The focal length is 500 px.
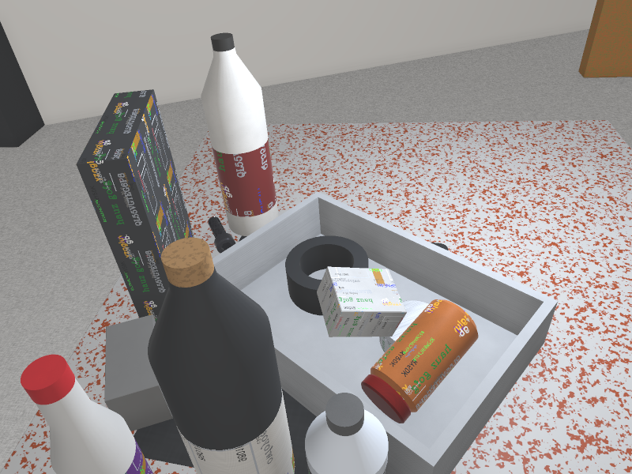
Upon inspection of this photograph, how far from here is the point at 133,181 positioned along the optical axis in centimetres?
53.5

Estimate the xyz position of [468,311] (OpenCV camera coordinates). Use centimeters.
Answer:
(20.5, 10.0, 66.6)

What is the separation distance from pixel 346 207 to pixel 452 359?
0.302 metres

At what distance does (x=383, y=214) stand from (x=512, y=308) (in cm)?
30.3

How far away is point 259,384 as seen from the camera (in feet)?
1.153

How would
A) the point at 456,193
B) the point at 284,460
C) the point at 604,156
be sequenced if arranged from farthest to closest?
the point at 604,156
the point at 456,193
the point at 284,460

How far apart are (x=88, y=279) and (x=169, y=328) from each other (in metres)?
1.674

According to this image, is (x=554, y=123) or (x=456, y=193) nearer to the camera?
(x=456, y=193)

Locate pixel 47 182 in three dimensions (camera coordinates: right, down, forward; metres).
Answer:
(-1.296, -0.265, 2.407)

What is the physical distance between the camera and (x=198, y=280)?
12.14 inches

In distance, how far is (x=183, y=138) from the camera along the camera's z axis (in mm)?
2685

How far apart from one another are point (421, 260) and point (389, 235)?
0.187 feet

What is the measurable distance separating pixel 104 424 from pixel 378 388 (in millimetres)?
256

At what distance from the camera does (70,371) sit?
0.354 meters

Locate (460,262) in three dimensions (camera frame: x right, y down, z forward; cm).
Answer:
(18.4, 3.3, 63.7)

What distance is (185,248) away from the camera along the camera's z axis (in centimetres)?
31.4

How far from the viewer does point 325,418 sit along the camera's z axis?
0.410 metres

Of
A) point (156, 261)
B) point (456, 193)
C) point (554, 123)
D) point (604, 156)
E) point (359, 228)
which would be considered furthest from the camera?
point (554, 123)

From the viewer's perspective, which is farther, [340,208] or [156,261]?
[340,208]

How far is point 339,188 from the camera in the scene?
93.3cm

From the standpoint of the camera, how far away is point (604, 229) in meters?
0.789

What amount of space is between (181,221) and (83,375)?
245 mm

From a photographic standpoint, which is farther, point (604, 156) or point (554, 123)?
point (554, 123)
